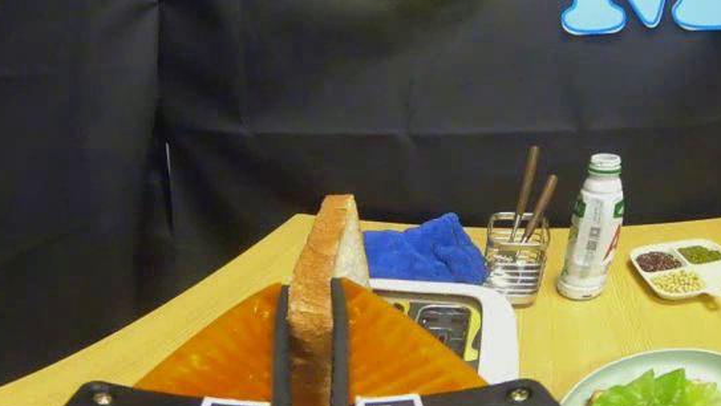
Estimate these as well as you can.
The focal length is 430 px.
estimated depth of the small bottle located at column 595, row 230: 45 cm
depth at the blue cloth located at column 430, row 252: 54 cm
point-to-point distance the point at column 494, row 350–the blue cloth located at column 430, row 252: 33 cm
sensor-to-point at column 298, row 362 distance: 12 cm
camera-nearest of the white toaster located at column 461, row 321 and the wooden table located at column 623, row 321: the white toaster
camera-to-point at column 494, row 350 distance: 21 cm
